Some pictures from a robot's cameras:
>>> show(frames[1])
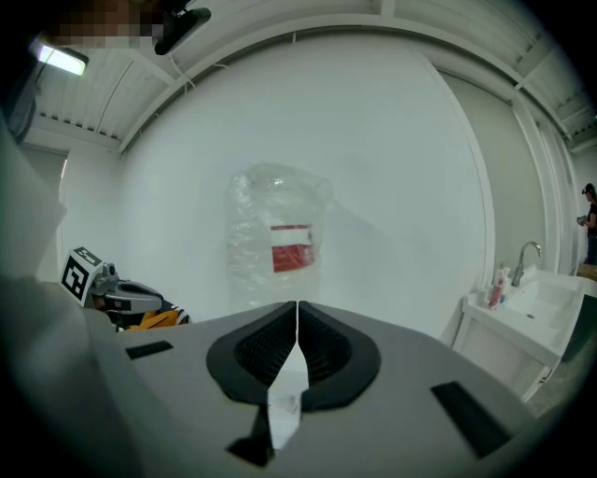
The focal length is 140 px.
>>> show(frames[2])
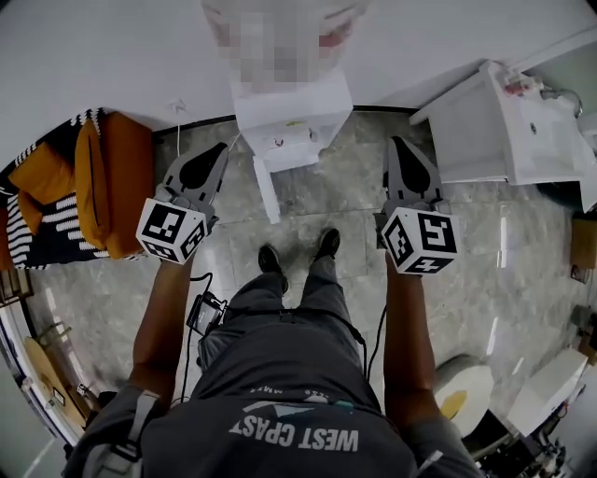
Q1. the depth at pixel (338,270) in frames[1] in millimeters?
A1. Pixel (338,270) in frames[1] sits about 520 millimeters away.

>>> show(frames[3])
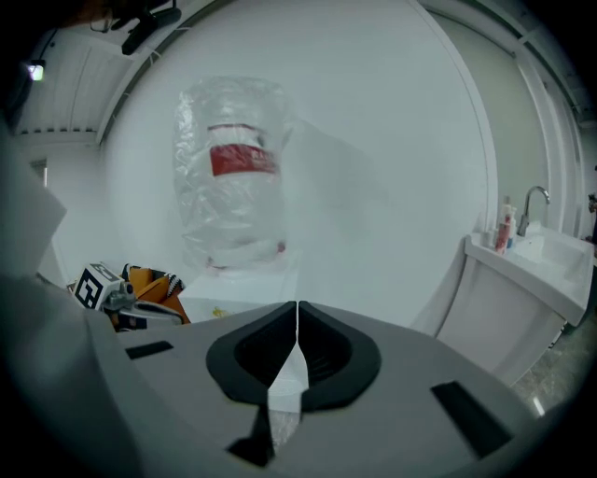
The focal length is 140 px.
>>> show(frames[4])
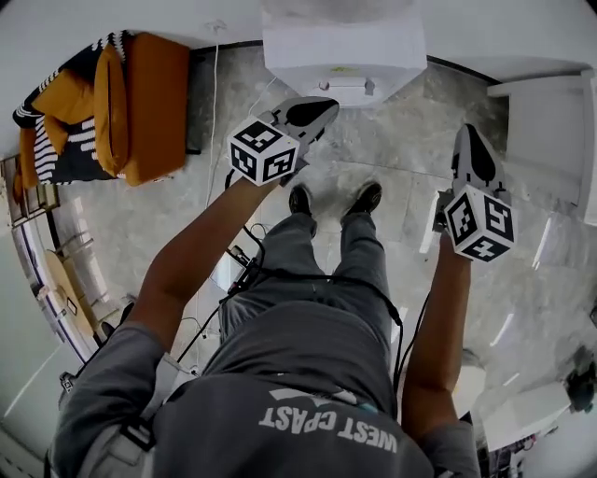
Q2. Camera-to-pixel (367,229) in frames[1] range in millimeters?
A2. 500 millimeters or so.

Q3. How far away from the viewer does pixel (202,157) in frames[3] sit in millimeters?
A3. Roughly 207 millimeters.

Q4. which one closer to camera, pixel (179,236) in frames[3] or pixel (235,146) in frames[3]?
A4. Pixel (235,146) in frames[3] is nearer the lens.

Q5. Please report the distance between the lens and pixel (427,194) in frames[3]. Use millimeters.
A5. It's roughly 379 millimeters from the lens.

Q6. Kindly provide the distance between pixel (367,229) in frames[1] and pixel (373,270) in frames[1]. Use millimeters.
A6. 159 millimeters or so.

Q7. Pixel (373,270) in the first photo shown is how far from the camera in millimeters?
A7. Maybe 493 millimeters.

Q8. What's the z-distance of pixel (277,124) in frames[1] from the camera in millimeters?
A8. I'd estimate 580 millimeters.

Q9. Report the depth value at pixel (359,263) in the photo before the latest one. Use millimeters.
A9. Pixel (359,263) in the photo before the latest one sits about 478 millimeters away.

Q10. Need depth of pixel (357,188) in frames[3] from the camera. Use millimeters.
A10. It's about 425 millimeters away.

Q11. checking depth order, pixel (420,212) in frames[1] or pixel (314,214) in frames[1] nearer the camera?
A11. Closer: pixel (314,214) in frames[1]

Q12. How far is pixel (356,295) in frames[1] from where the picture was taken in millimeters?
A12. Estimated at 504 millimeters.

